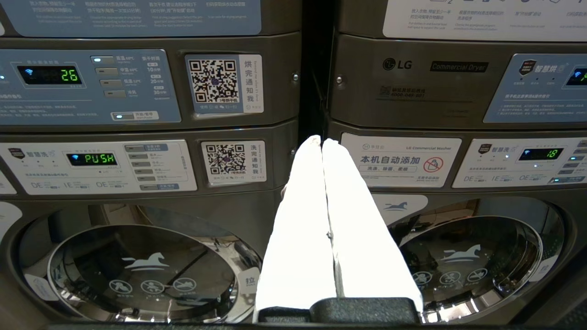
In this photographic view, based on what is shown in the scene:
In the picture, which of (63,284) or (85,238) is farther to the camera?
(63,284)

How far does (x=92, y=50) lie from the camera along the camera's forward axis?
0.363 m

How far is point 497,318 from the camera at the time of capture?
35.44 inches

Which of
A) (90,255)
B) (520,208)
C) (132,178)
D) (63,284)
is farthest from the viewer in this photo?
(63,284)

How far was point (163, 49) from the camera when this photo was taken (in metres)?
0.370

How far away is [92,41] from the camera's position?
14.03 inches

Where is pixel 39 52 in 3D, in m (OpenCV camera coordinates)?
(-0.306, -0.139, 0.361)

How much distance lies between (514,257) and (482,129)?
0.449m

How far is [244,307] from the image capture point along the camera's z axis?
0.776 m

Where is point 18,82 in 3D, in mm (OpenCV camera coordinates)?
(-352, -109, 384)

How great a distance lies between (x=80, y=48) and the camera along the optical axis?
36.1 centimetres

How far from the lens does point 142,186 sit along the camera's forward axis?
1.632 ft

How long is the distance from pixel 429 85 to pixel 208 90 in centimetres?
30.5

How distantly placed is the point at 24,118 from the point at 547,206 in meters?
0.915

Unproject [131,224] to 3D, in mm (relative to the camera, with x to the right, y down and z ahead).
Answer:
(-314, 110, 578)

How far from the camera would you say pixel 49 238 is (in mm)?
603

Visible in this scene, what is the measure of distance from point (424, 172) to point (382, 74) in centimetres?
20.0

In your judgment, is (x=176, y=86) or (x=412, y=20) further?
(x=176, y=86)

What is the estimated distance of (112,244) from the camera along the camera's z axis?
62.7cm

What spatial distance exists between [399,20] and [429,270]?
1.947 ft

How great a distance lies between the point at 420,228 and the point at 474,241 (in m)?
0.159

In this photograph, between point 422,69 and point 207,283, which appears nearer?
point 422,69

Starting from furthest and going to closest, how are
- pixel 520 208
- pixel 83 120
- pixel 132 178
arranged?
pixel 520 208 > pixel 132 178 > pixel 83 120
